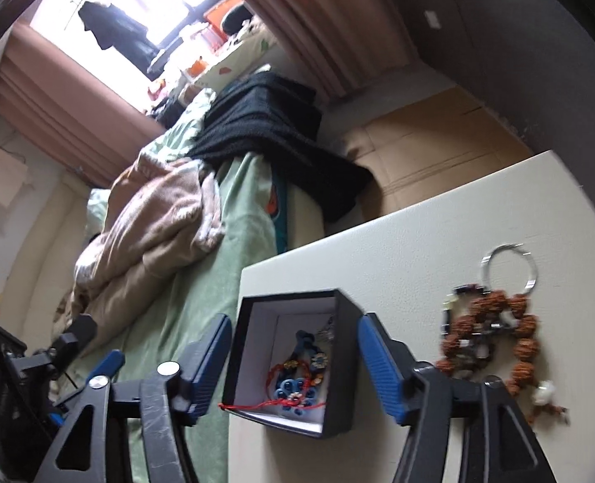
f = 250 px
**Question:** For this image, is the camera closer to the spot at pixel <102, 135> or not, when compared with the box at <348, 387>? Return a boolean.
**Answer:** false

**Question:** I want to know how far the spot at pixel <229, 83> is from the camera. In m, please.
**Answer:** 1.302 m or so.

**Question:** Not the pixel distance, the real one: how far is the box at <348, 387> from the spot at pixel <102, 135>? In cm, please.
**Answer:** Estimated: 210.3 cm.

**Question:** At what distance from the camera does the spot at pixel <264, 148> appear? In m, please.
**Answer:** 0.602 m.

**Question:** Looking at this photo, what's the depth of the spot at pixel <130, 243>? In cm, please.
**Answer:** Its depth is about 46.8 cm.

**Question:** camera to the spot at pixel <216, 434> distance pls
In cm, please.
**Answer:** It's 23.5 cm away.

